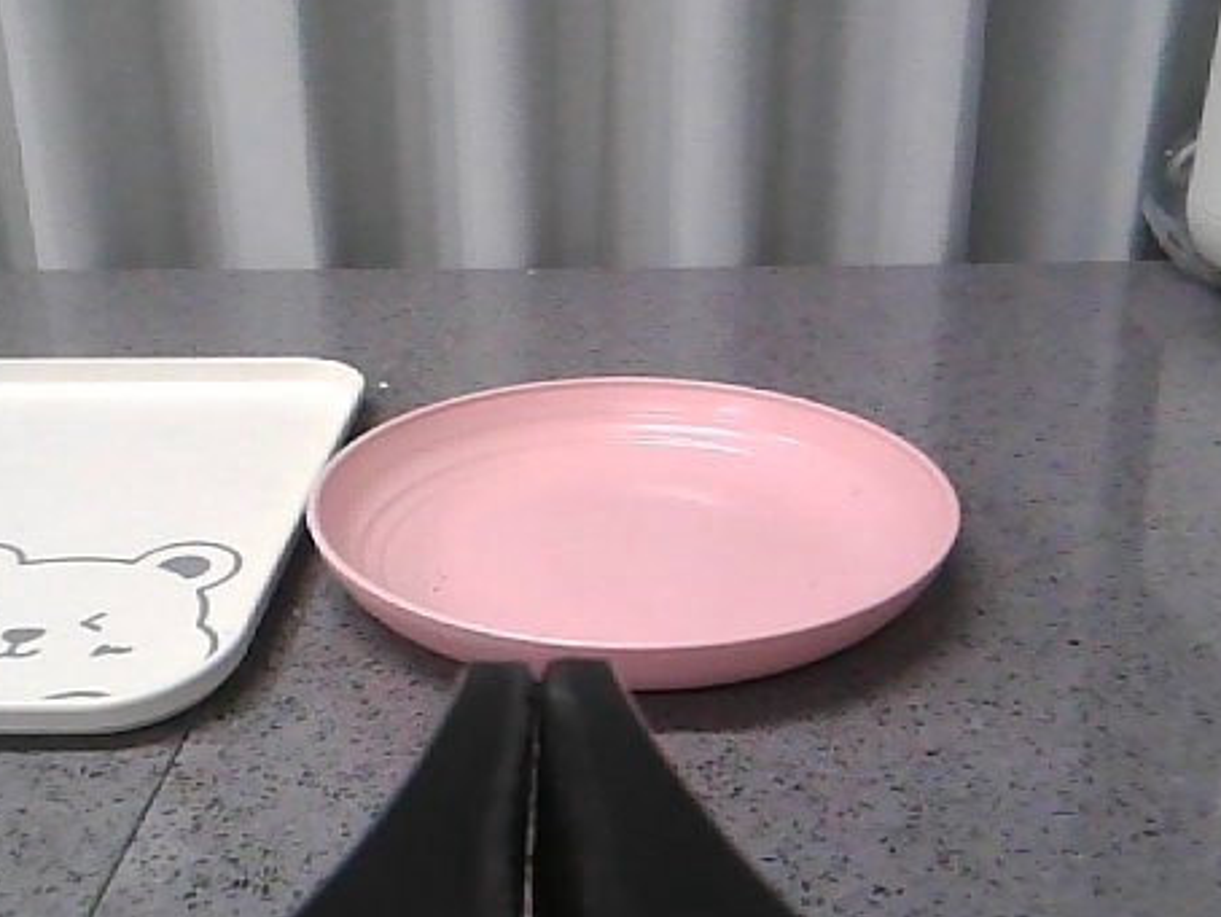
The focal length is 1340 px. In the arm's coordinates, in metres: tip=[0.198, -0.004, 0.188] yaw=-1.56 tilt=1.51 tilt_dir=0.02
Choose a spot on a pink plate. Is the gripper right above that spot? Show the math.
Pink plate: at (681, 533)
Going straight down, the gripper lands: below the image
Gap right in the image ≈ 0.043 m
Gap up in the image ≈ 0.278 m
Image right, in the arm's axes = (cos(yaw), sin(yaw)) = (cos(-1.56), sin(-1.56)) = (0.011, -1.000)
Image up, in the arm's axes = (-sin(yaw), cos(yaw)) = (1.000, 0.011)
Move = gap right × image right + gap up × image up = 0.043 × (0.011, -1.000) + 0.278 × (1.000, 0.011) = (0.278, -0.040) m
New position = tip + move = (0.198, -0.004) + (0.278, -0.040) = (0.476, -0.044) m
Distance to move = √(0.278² + (-0.040)²) = 0.281 m
Lined up (within 0.02 m)? 0.281 ≥ 0.02, so no
